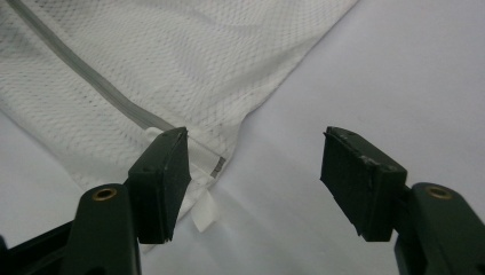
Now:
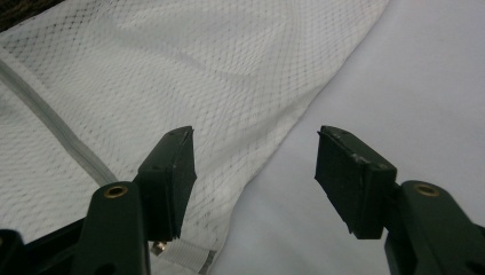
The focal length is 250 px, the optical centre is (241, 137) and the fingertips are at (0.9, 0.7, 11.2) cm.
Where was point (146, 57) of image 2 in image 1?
[162, 14]
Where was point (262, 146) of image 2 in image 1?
[264, 84]
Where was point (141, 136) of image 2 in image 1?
[158, 75]
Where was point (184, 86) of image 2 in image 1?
[196, 36]
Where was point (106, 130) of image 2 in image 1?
[127, 69]
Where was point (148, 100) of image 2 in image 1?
[164, 48]
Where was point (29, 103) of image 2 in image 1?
[53, 48]
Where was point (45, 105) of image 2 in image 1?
[67, 50]
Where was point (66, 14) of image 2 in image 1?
out of view
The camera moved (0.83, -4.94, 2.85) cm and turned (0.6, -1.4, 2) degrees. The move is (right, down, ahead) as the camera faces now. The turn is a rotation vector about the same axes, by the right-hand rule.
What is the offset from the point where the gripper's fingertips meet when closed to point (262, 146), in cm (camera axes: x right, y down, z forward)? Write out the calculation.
In image 1: (264, 84)
Lens distortion: small
With the camera's turn undone = (264, 84) rotated by (-0.6, 1.4, -2) degrees = (268, 86)
Shift in y = 86 - 146 = -60 px
Pixels from centre = 86 - 137 = -51 px
Depth = (focal length * move down - pixels from centre * move ahead) / shift = (250 * (-4.94) - (-51) * 2.85) / (-60) = (-1235 - (-145.35)) / (-60) = -1089.65 / (-60) = 18.2 cm
Right of the camera = (x - centre x) * depth / focal length = (262 - 241) * 18.2 / 250 = 1.5 cm
Down from the camera = (y - centre y) * depth / focal length = (146 - 137) * 18.2 / 250 = 0.7 cm
Offset = (right, down, depth) - fingertips = (1.5, 0.7, 18.2) - (0.9, 0.7, 11.2) = (0.6, 0.0, 7.0) cm
If I closed now, would that point be between the fingertips? no
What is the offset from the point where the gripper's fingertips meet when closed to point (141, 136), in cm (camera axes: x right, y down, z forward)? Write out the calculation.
In image 1: (158, 75)
Lens distortion: small
With the camera's turn undone = (158, 75) rotated by (-0.6, 1.4, -2) degrees = (163, 81)
Shift in y = 81 - 136 = -55 px
Pixels from centre = 81 - 137 = -56 px
Depth = (focal length * move down - pixels from centre * move ahead) / shift = (250 * (-4.94) - (-56) * 2.85) / (-55) = (-1235 - (-159.6)) / (-55) = -1075.4 / (-55) = 19.6 cm
Right of the camera = (x - centre x) * depth / focal length = (141 - 241) * 19.6 / 250 = -7.8 cm
Down from the camera = (y - centre y) * depth / focal length = (136 - 137) * 19.6 / 250 = -0.1 cm
Offset = (right, down, depth) - fingertips = (-7.8, -0.1, 19.6) - (0.9, 0.7, 11.2) = (-8.7, -0.8, 8.4) cm
If I closed now, would that point be between the fingertips? no
